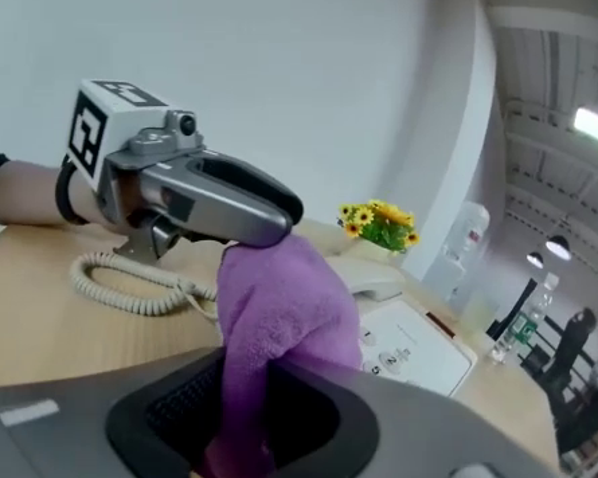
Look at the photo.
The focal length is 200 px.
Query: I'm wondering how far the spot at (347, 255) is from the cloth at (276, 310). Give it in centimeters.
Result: 40.9 centimetres
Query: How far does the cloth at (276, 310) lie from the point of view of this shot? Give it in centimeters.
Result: 9.4 centimetres
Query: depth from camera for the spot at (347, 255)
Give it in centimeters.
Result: 48.3 centimetres
